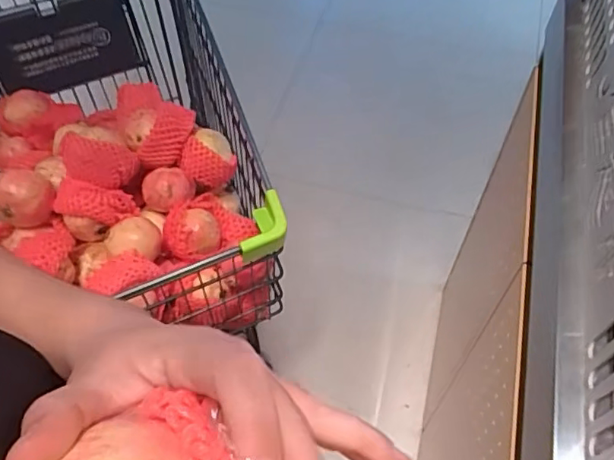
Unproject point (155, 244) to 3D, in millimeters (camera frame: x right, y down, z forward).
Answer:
(-214, 20, 774)

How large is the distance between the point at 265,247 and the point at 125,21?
0.624 metres

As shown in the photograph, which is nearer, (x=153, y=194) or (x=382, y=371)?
(x=153, y=194)

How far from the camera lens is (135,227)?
74.7 cm

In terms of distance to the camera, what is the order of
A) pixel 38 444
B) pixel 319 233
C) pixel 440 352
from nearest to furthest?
pixel 38 444
pixel 440 352
pixel 319 233

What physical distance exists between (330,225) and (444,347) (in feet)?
1.578

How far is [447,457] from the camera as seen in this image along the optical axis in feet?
3.826

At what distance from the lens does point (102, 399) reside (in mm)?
199

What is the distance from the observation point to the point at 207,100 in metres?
1.000

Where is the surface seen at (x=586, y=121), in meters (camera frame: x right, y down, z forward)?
(0.297, -0.116, 0.597)

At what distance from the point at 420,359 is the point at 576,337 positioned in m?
0.951

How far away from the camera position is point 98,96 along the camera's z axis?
3.560ft

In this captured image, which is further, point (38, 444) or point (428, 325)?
point (428, 325)

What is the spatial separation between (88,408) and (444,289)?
1.364m

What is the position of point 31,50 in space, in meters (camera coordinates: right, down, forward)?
(-0.502, -0.327, 0.995)

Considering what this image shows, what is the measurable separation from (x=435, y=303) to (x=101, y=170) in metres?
0.979

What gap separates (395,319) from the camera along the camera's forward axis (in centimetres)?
147.3

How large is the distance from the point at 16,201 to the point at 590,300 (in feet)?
2.236

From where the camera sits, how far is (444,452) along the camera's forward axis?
117.5cm

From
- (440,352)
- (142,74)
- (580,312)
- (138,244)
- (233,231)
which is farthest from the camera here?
(440,352)

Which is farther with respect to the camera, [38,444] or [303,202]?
[303,202]

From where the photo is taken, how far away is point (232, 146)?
2.892 feet

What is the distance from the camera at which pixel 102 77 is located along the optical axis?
106.8 cm
